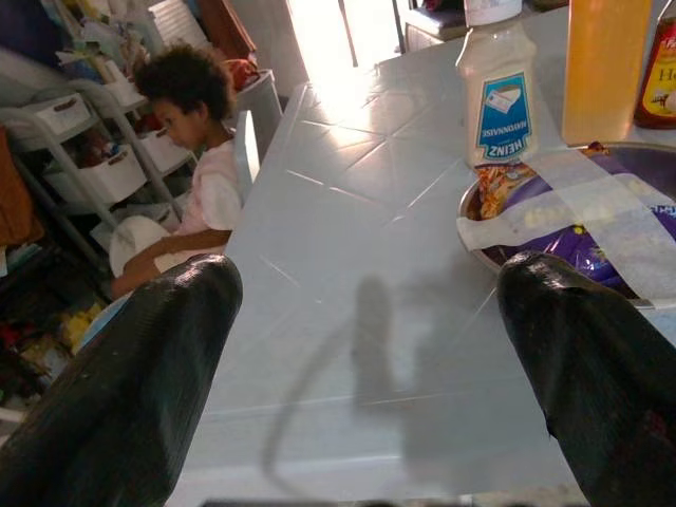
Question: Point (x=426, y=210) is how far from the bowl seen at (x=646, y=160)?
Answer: 6.1 inches

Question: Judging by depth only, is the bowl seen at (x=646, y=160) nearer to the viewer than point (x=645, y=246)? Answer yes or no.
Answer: no

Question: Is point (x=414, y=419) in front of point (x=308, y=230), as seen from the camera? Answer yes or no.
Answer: yes

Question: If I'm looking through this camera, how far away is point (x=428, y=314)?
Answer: 10.5 inches

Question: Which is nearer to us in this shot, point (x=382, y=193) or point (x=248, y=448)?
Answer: point (x=248, y=448)

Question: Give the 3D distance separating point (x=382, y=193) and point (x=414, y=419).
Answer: 9.2 inches

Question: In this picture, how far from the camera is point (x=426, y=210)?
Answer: 14.0 inches

